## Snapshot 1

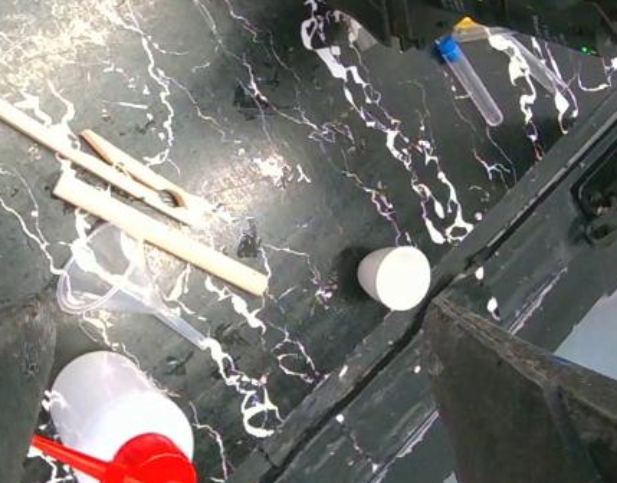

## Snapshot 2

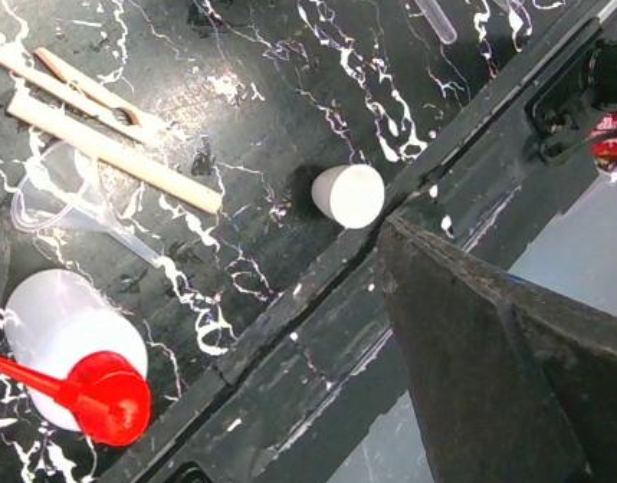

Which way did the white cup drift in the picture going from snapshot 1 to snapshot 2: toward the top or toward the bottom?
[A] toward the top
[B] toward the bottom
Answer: A
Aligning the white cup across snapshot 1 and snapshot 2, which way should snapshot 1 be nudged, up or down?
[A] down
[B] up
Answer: B
